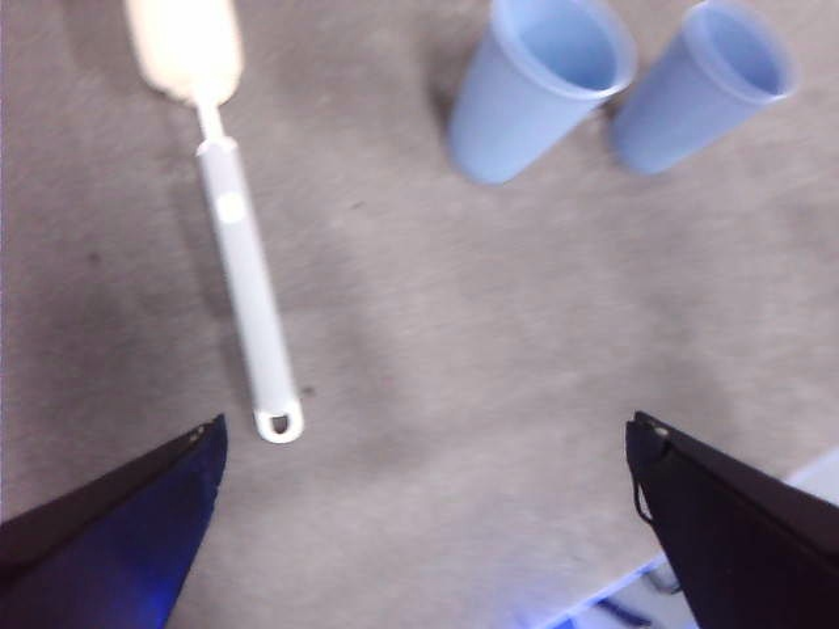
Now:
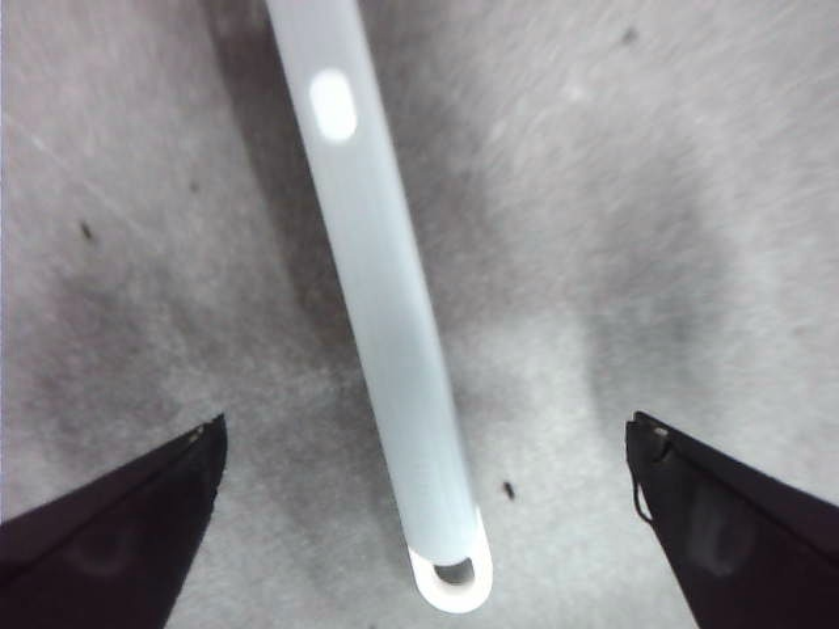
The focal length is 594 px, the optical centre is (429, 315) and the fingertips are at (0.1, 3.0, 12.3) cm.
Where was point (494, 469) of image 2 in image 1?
[303, 380]
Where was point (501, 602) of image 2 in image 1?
[305, 447]
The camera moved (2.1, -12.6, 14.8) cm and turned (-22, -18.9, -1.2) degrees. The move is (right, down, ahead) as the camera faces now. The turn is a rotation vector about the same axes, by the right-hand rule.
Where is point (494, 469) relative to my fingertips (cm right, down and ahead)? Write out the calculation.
In image 1: (303, 380)
Lens distortion: small
Without the rotation = (303, 380) rotated by (22, 18.9, 1.2) degrees = (504, 145)
Disparity in y = 145 - 469 = -324 px
Pixels from centre = 145 - 315 = -170 px
Depth = (focal length × move down - pixels from centre × move ahead) / disparity = (594 × (-12.6) - (-170) × 14.8) / (-324) = (-7484.4 - (-2516)) / (-324) = -4968.4 / (-324) = 15.3 cm
Right of the camera = (x - centre x) × depth / focal length = (494 - 429) × 15.3 / 594 = 1.7 cm
Down from the camera = (y - centre y) × depth / focal length = (469 - 315) × 15.3 / 594 = 4.0 cm
From the fingertips = (right, down, depth) - fingertips = (1.7, 4.0, 15.3) - (0.1, 3.0, 12.3) = (1.6, 1.0, 3.0) cm
Would closing now pinch that exact spot? no
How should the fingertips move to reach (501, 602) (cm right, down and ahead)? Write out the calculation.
In image 1: (305, 447)
Lens distortion: small
Without the rotation = (305, 447) rotated by (22, 18.9, 1.2) degrees = (505, 213)
Disparity in y = 213 - 602 = -389 px
Pixels from centre = 213 - 315 = -102 px
Depth = (focal length × move down - pixels from centre × move ahead) / disparity = (594 × (-12.6) - (-102) × 14.8) / (-389) = (-7484.4 - (-1509.6)) / (-389) = -5974.8 / (-389) = 15.4 cm
Right of the camera = (x - centre x) × depth / focal length = (501 - 429) × 15.4 / 594 = 1.9 cm
Down from the camera = (y - centre y) × depth / focal length = (602 - 315) × 15.4 / 594 = 7.4 cm
From the fingertips = (right, down, depth) - fingertips = (1.9, 7.4, 15.4) - (0.1, 3.0, 12.3) = (1.8, 4.4, 3.1) cm
Would closing now pinch that exact spot? no
